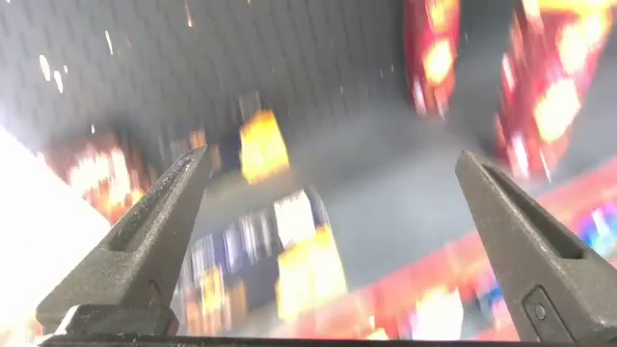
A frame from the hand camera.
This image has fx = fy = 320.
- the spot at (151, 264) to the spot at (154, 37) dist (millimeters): 383
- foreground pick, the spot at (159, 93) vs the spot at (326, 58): spot at (159, 93)
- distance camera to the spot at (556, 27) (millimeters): 287
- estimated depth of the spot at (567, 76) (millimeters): 316
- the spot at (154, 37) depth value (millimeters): 379
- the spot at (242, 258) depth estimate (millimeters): 255
